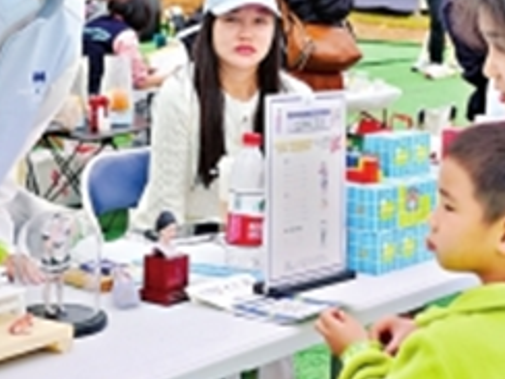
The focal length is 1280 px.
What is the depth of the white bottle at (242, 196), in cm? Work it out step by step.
Edges: (249, 131), (243, 246)
Physical size ≈ 21.6 cm
Apparent size = √((249 − 243)² + (246 − 131)²) = 115 px
Depth = focal length × physical size / apparent size = 1280 × 21.6 / 115 = 240.4 cm
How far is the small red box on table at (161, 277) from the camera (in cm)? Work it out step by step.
Edges: (159, 249), (159, 305)
Physical size ≈ 9.4 cm
Apparent size = 305 − 249 = 56 px
Depth = focal length × physical size / apparent size = 1280 × 9.4 / 56 = 214.9 cm
